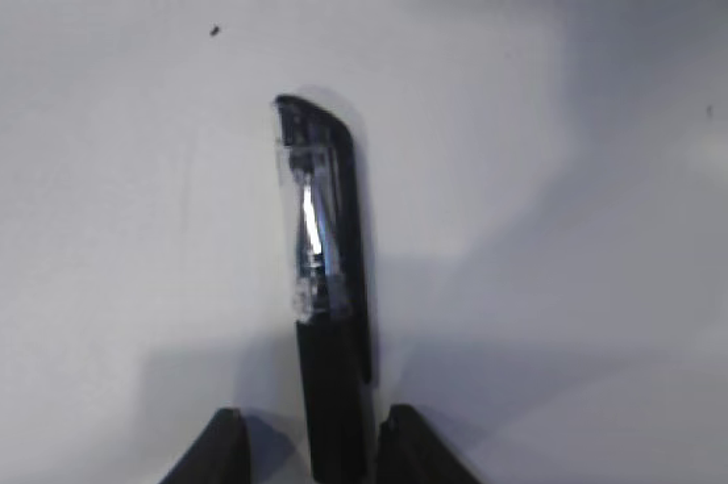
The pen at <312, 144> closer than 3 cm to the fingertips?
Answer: nope
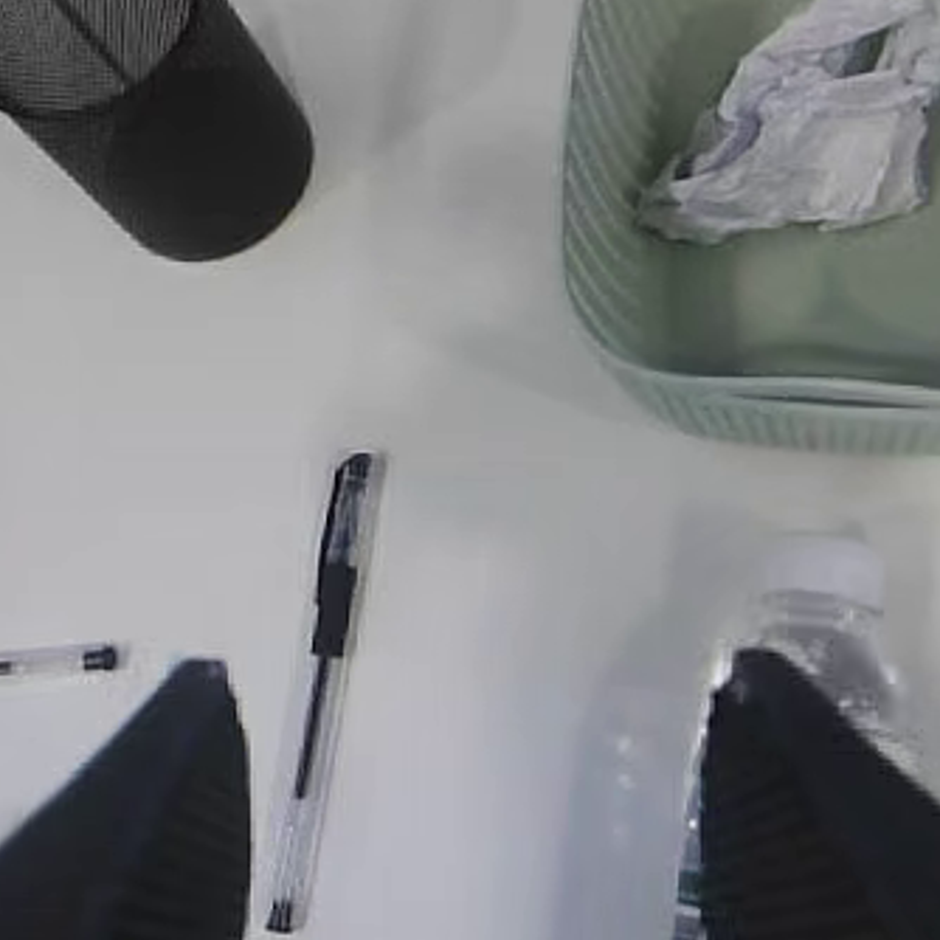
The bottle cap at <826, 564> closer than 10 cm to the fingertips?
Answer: nope
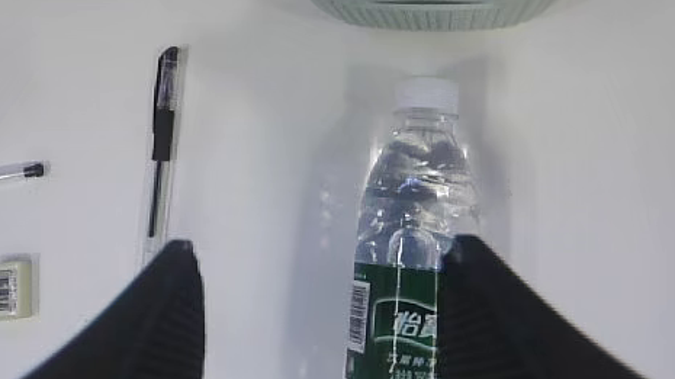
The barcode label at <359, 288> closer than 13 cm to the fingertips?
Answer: nope
